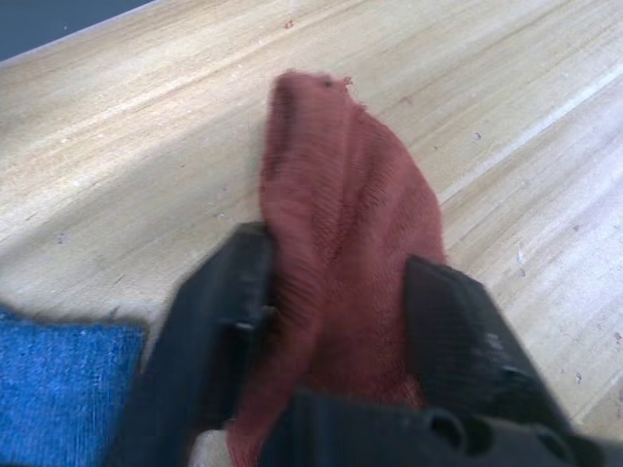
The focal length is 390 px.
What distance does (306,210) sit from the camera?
3.71 inches

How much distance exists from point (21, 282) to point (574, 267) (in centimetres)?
17.5

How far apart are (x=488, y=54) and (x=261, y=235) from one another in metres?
0.128

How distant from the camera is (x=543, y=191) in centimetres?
13.4

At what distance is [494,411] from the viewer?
62 mm

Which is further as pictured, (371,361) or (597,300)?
(597,300)

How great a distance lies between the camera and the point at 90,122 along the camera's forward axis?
5.17 inches

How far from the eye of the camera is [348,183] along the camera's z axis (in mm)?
101

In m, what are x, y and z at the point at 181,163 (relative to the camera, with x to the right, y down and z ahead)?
(-0.043, -0.024, 0.131)

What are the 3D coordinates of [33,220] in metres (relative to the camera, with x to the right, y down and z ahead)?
(-0.086, -0.005, 0.121)

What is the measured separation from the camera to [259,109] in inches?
5.48

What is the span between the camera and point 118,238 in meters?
0.122

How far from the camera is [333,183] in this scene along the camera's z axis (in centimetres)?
9.7

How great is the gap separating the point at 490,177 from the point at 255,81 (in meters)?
0.092

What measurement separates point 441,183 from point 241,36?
0.094 metres

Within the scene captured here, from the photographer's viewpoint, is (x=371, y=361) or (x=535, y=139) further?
(x=535, y=139)

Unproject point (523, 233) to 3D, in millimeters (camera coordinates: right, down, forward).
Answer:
(74, 0, 129)

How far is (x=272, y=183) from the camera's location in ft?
0.320

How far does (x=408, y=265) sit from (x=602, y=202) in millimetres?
89
